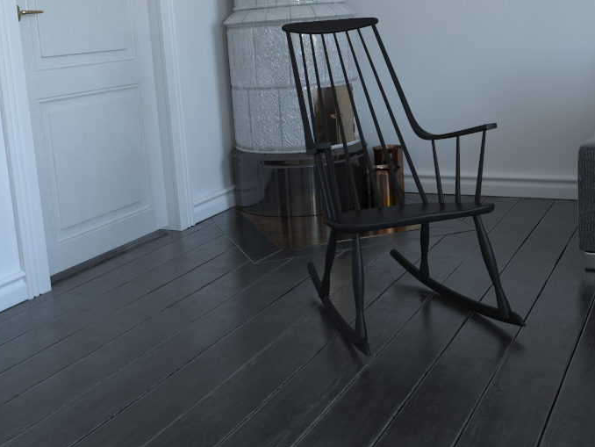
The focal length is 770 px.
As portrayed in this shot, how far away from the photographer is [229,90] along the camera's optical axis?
14.2 ft

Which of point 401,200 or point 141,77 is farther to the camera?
point 141,77

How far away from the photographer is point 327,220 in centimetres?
256

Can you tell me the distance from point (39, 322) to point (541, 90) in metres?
2.71

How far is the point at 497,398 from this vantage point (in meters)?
2.10

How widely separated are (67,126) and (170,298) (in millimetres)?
913

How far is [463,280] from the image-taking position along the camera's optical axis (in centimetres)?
299

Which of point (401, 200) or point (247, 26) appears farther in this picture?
point (247, 26)

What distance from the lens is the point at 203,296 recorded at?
2979mm

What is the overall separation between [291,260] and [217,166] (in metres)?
1.10

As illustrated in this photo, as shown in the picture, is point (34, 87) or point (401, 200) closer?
point (401, 200)

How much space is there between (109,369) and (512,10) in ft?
9.10

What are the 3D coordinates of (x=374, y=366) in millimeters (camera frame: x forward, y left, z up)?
(2316, -221, -413)

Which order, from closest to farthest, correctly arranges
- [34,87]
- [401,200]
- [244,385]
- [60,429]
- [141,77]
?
[60,429] → [244,385] → [401,200] → [34,87] → [141,77]

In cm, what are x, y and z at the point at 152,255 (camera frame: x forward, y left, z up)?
(354, 67, -15)

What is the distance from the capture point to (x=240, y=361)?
7.87 feet

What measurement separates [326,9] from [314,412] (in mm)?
2418

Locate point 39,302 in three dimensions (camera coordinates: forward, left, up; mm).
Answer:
(3015, 1010, -310)

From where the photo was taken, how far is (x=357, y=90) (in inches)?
166

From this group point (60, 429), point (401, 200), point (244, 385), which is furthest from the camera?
point (401, 200)

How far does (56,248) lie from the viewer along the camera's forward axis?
327 centimetres

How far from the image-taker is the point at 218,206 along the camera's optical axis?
14.0 feet

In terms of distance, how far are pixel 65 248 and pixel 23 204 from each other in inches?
15.2
